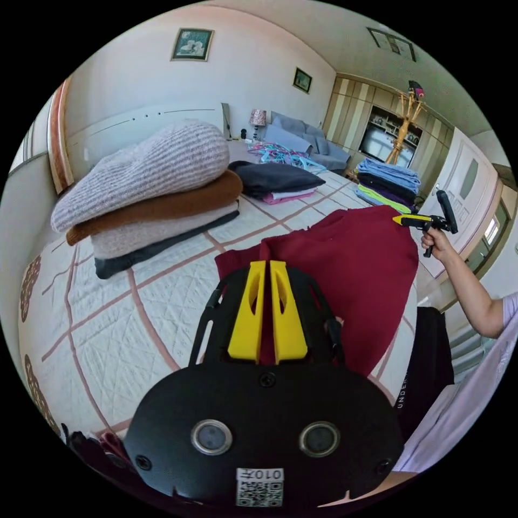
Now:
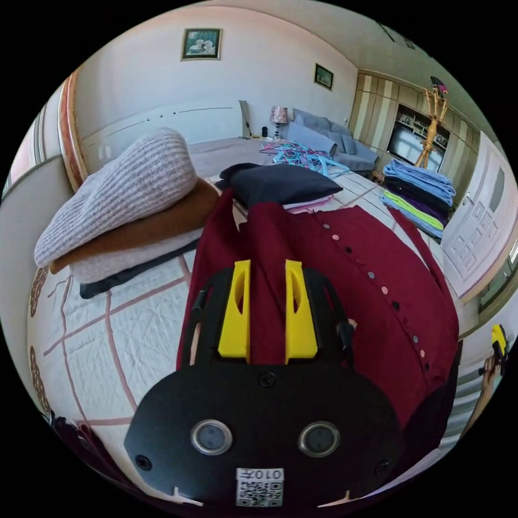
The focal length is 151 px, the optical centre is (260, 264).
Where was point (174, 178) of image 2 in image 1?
[219, 160]
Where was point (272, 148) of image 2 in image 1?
[258, 149]
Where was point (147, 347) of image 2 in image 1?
[190, 309]
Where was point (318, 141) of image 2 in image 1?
[294, 142]
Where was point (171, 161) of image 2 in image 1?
[219, 145]
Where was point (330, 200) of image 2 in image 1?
[314, 193]
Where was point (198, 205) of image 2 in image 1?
[227, 187]
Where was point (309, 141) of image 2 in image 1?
[286, 142]
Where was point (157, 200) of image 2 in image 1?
[201, 176]
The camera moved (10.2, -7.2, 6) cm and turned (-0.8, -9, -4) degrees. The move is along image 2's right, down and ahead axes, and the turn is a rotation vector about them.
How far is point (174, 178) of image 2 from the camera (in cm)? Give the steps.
In image 1: (219, 160)
Lens distortion: too large to triangulate
Estimated depth ≈ 18.1 cm
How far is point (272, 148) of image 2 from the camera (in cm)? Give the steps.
In image 1: (258, 149)
Lens distortion: too large to triangulate
Estimated depth ≈ 80.8 cm
